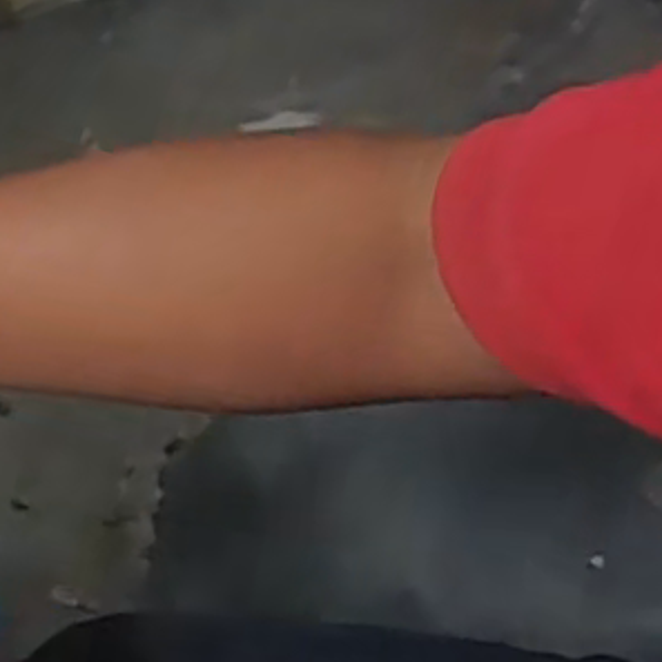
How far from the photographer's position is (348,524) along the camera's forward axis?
1.306m

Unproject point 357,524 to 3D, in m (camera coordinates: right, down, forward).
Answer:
(0.026, 0.183, 1.305)

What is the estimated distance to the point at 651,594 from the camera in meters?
1.242

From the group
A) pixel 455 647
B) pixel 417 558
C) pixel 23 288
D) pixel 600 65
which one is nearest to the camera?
pixel 23 288

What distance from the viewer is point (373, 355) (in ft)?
1.487

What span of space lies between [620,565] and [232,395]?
0.867 m

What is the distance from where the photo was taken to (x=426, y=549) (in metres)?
1.294

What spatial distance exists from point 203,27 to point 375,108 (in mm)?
233

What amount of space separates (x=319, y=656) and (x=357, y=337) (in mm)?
290

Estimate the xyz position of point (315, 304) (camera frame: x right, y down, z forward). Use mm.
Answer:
(-5, -9, 444)

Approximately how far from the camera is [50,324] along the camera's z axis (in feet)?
1.451

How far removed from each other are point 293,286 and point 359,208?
0.108 feet

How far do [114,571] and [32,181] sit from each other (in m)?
0.949

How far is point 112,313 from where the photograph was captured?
0.443 m

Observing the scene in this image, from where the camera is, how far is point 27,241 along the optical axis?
436 mm

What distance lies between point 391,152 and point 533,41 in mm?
1220

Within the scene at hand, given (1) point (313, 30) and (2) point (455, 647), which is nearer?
(2) point (455, 647)

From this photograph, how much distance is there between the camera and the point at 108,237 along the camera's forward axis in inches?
17.25

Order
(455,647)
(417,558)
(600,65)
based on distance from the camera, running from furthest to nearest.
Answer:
(600,65)
(417,558)
(455,647)

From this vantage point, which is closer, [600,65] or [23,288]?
[23,288]

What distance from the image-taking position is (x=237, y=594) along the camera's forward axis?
129.1cm

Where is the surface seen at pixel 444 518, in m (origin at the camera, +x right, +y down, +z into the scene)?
(0.108, 0.176, 1.298)

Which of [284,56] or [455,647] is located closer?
[455,647]
